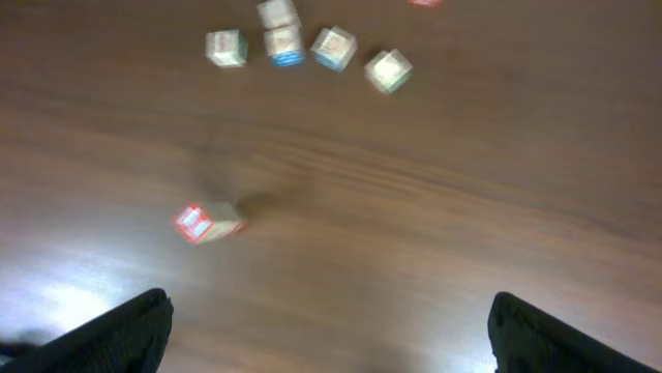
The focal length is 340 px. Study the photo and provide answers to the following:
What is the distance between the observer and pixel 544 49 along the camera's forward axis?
0.385 m

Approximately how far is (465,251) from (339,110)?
0.223m

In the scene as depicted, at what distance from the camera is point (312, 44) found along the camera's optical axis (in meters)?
0.424

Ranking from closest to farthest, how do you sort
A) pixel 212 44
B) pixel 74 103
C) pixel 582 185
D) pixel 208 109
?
pixel 582 185
pixel 212 44
pixel 208 109
pixel 74 103

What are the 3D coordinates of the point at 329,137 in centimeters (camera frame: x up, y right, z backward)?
(5.9, 0.2, -41.4)

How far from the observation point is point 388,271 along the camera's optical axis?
0.393 m

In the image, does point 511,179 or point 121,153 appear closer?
point 511,179

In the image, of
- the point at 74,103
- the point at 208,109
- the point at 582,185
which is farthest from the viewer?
the point at 74,103

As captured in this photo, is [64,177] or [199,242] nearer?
[199,242]

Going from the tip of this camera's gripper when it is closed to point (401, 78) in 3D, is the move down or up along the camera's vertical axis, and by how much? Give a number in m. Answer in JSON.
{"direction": "up", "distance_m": 0.157}

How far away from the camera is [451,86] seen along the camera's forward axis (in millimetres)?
397

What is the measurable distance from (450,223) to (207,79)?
1.169 ft

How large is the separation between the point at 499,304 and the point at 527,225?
0.336 meters

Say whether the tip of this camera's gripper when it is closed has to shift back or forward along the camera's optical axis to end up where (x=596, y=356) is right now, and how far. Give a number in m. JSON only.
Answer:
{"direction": "back", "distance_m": 0.035}

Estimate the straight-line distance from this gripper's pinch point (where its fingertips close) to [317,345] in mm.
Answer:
343

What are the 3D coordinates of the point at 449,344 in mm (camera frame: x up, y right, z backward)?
(-181, 138, -379)

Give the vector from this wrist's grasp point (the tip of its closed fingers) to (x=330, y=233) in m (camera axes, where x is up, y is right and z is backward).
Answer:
(-0.023, 0.003, -0.311)

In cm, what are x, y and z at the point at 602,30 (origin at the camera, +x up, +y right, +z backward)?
(17.6, 31.2, -37.8)

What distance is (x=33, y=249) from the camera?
0.461 meters

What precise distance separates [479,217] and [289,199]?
8.84 inches

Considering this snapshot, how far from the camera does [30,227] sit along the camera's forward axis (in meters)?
0.463

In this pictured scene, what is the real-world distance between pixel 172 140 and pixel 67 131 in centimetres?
16.1

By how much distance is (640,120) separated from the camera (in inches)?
14.43

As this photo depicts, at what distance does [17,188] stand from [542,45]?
71.4cm

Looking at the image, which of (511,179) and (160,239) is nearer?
(511,179)

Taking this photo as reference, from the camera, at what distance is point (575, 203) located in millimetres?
370

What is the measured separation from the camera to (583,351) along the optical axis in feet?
0.203
